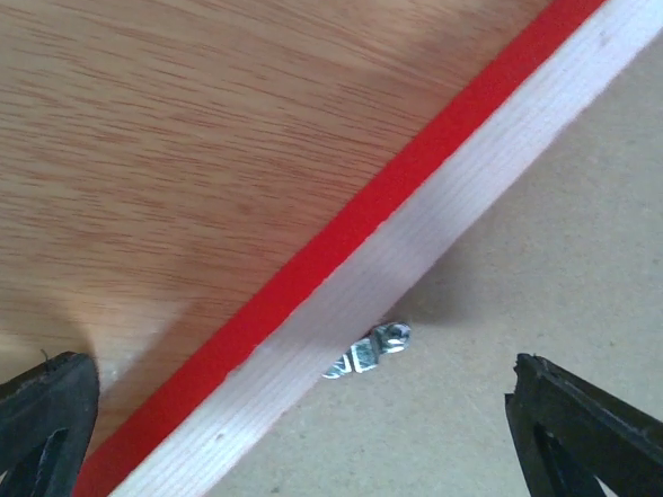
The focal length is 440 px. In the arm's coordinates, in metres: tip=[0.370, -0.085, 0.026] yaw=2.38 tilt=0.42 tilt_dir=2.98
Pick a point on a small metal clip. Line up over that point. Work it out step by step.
Small metal clip: pixel (388, 338)
Where the gripper would land: (301, 379)
Error right in the picture ~ 0.026 m
Error up in the picture ~ 0.001 m
Picture right, in the arm's axes = (cos(yaw), sin(yaw)) = (cos(2.38), sin(2.38)) = (-0.724, 0.690)
Picture up, in the arm's axes = (-sin(yaw), cos(yaw)) = (-0.690, -0.724)
Move = error right * picture right + error up * picture up = 0.026 * (-0.724, 0.690) + 0.001 * (-0.690, -0.724) = (-0.020, 0.017) m
Goal = tip + move = (0.370, -0.085) + (-0.020, 0.017) = (0.350, -0.068) m
Distance to move = sqrt((-0.020)**2 + 0.017**2) = 0.026 m
Lined up before the move (within 0.02 m)? 0.026 >= 0.02, so no
